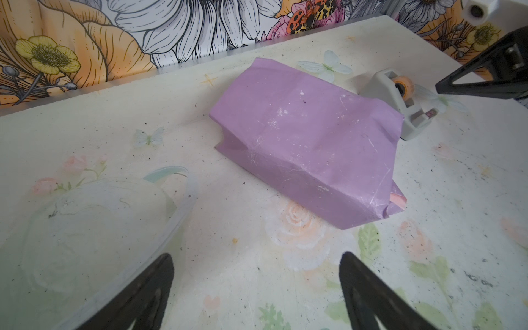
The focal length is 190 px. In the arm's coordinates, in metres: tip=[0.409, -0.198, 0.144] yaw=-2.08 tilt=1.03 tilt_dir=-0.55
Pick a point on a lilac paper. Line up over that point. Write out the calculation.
Lilac paper: at (312, 136)
Going straight down, the gripper lands at: (247, 276)
Gap right in the image ≈ 0.068 m
Gap up in the image ≈ 0.123 m
Image right, in the arm's axes = (cos(yaw), sin(yaw)) = (cos(-2.08), sin(-2.08)) = (-0.487, -0.873)
Image up, in the arm's axes = (-sin(yaw), cos(yaw)) = (0.873, -0.487)
Move = gap right · image right + gap up · image up = 0.068 · (-0.487, -0.873) + 0.123 · (0.873, -0.487) = (0.074, -0.119) m
New position = tip + move = (0.409, -0.198) + (0.074, -0.119) = (0.483, -0.317) m
Distance to move = √(0.074² + (-0.119)²) = 0.140 m
Lined up to begin with (within 0.02 m)? 0.140 ≥ 0.02, so no
